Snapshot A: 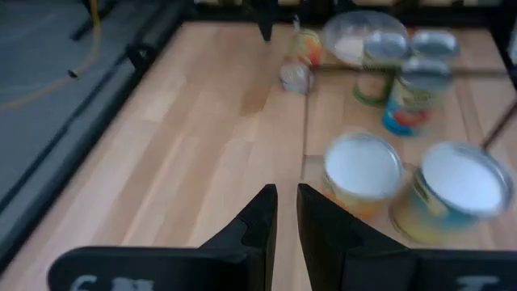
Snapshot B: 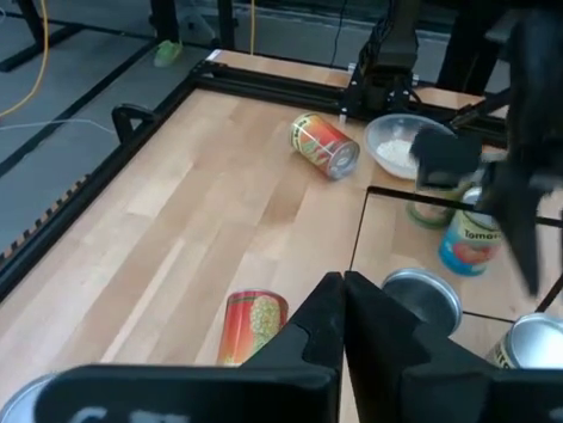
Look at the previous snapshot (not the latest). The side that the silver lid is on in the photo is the right.
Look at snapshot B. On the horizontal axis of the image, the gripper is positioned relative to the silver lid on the left.
